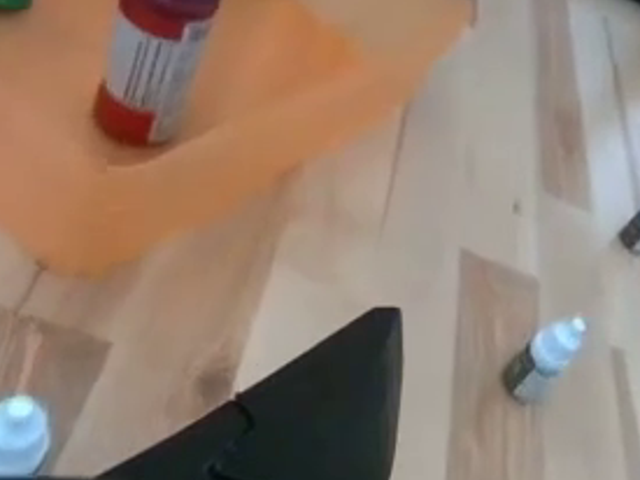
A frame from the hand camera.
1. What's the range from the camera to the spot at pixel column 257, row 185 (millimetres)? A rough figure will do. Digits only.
358
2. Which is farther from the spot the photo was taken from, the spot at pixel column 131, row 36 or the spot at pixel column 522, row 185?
spot at pixel column 522, row 185
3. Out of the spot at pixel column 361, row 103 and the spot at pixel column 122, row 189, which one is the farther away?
spot at pixel column 361, row 103
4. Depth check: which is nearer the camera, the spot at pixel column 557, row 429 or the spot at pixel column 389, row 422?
spot at pixel column 389, row 422
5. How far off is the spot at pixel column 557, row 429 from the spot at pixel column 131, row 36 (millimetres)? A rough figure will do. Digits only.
244
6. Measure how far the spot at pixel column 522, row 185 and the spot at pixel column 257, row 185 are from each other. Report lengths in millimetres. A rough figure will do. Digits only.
171
